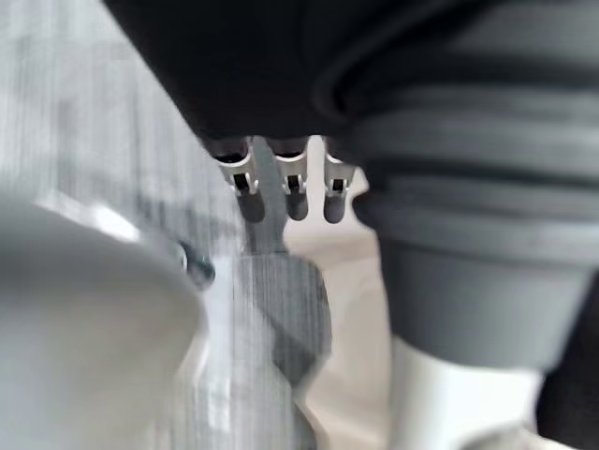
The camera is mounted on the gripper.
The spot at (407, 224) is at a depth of 6.7cm.
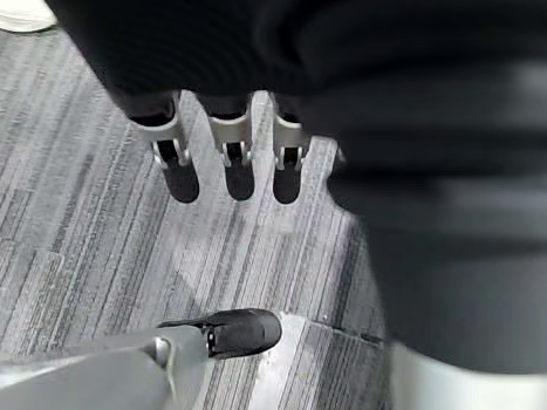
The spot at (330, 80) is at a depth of 6.4cm.
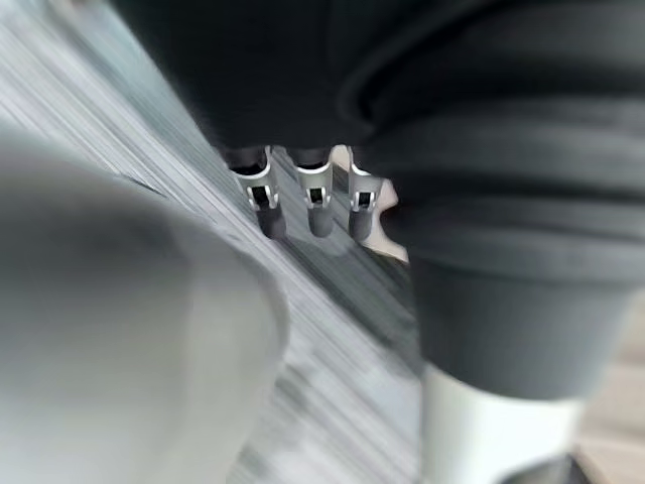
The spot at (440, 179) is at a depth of 6.0cm.
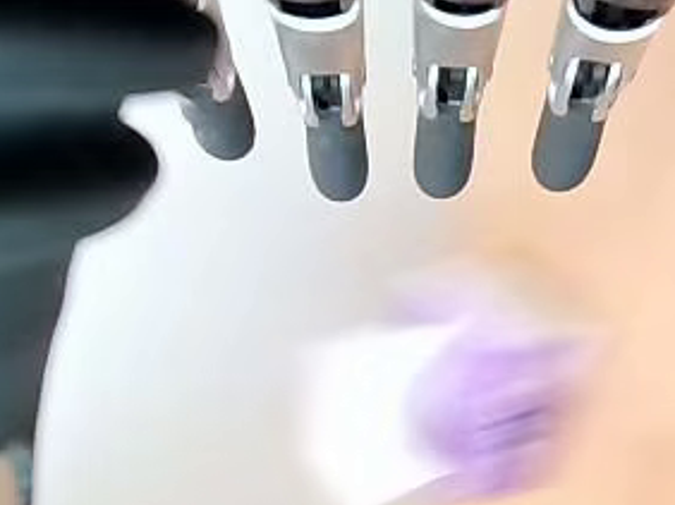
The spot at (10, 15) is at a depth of 5.2cm.
